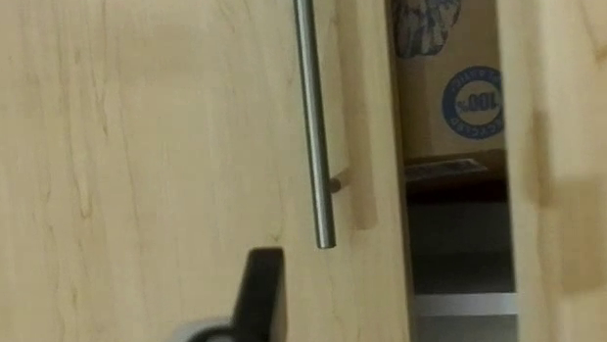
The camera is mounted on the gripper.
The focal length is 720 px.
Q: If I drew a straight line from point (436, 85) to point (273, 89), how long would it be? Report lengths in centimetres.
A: 11
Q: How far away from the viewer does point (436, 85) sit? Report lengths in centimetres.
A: 47
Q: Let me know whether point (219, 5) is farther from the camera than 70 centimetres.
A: No.
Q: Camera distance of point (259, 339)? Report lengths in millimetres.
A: 121
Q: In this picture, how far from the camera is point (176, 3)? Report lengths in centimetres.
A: 50
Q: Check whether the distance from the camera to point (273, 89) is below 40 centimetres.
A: No.
